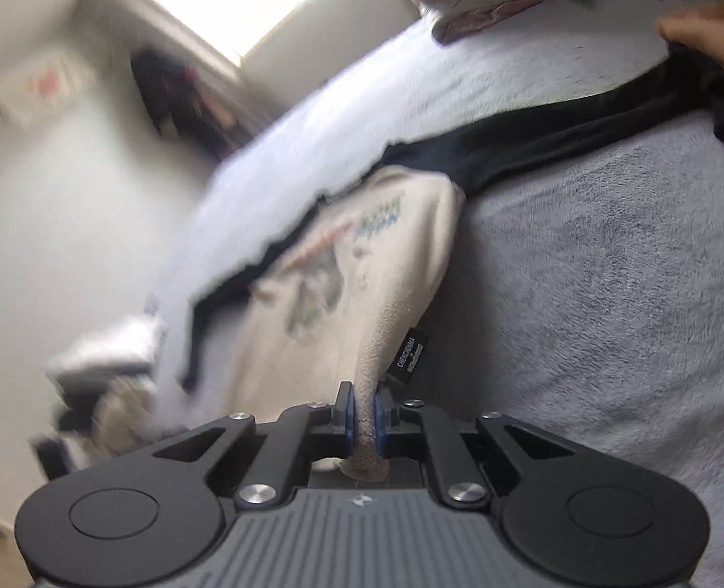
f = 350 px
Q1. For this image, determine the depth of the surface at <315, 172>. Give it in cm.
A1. 71.5 cm

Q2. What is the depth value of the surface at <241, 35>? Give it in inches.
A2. 84.2 in

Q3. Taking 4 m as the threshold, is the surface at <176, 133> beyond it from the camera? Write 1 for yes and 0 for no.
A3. 0

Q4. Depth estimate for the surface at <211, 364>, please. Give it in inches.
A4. 20.9 in

